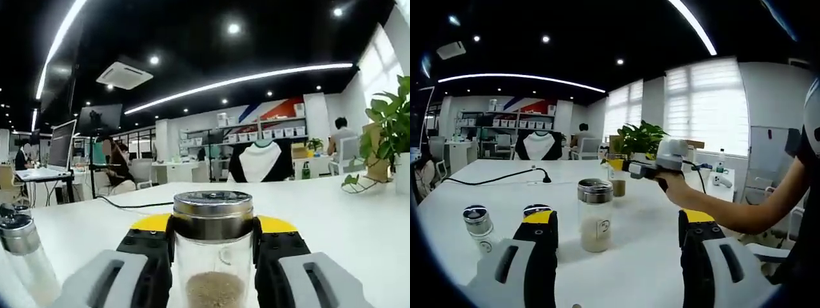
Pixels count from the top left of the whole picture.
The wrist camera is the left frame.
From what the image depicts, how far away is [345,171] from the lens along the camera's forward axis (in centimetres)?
161.7

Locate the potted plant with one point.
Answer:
(407, 133)

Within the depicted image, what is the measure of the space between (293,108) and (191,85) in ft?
10.25

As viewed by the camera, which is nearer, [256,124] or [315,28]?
[315,28]

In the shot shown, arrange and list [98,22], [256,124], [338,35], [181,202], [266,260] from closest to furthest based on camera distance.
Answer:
[266,260], [181,202], [98,22], [338,35], [256,124]

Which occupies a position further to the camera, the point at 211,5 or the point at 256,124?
the point at 256,124

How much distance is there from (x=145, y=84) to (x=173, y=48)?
1.55m

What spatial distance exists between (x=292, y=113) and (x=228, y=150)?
7.809ft

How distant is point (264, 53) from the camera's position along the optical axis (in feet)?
9.42

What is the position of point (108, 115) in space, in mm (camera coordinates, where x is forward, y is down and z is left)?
(1764, -438, 1175)

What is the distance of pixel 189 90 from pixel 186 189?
3618mm

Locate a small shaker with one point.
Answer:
(22, 249)

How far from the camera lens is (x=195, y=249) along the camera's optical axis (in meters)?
0.09

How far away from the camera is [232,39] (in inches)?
97.66

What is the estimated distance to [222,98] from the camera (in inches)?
204.85

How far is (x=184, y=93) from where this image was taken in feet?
13.43

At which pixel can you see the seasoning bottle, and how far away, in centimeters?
[212,269], 8.8 centimeters

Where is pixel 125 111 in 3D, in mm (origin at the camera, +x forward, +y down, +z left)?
(5051, -1358, 2677)

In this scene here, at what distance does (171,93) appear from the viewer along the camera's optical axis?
4569 millimetres

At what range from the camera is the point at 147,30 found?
2027 mm
